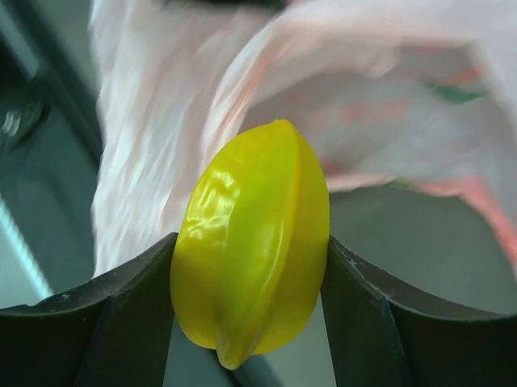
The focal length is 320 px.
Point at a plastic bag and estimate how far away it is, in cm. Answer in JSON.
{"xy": [399, 88], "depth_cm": 22.8}
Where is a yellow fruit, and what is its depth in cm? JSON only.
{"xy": [250, 257], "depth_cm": 10.6}
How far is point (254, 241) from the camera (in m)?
0.106
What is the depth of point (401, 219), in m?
0.232
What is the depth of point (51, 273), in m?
0.316
